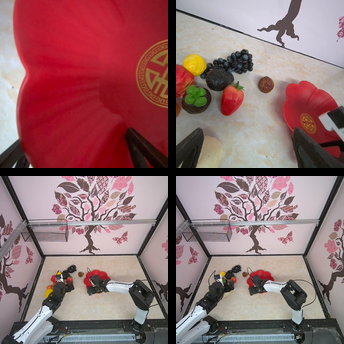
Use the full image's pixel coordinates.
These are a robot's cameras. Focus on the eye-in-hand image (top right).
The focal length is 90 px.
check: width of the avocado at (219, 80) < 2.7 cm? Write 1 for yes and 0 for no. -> 0
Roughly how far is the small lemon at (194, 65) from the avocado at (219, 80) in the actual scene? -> 7.5 cm
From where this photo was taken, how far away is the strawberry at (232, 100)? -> 23.5 cm
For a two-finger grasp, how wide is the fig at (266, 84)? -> 4.9 cm
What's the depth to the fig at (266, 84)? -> 29.8 cm
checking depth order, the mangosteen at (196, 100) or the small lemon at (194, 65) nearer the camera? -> the mangosteen
